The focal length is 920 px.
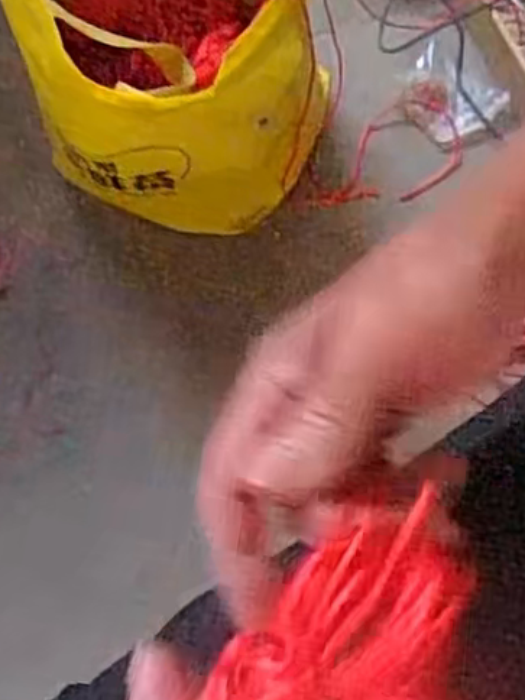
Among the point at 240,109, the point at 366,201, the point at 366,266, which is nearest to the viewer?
the point at 366,266

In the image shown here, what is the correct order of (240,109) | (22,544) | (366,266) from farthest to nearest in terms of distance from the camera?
(22,544)
(240,109)
(366,266)

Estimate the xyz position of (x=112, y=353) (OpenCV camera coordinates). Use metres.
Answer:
(-0.123, 0.003, 0.786)

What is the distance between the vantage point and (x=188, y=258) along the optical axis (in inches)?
32.10

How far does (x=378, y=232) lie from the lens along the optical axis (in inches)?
31.55

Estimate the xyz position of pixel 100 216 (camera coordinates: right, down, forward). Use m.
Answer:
(-0.140, -0.118, 0.827)

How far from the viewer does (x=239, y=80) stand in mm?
625

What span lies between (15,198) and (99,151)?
0.191m

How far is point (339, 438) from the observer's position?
0.840ft

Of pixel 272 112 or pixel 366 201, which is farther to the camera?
pixel 366 201

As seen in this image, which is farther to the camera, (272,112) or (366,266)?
(272,112)

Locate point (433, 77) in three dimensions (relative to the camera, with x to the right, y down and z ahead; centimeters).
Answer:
(15.8, -25.1, 83.4)

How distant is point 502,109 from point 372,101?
0.424 feet

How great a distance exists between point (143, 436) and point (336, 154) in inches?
11.79

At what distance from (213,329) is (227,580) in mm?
503

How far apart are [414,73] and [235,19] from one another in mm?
169

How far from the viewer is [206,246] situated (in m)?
0.817

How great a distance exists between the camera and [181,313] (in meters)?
0.794

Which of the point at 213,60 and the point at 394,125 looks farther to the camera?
the point at 394,125

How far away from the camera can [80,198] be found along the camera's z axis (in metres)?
0.831

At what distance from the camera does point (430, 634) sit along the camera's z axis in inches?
9.97

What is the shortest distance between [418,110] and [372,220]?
0.108 m

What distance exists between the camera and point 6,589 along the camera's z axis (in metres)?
0.723
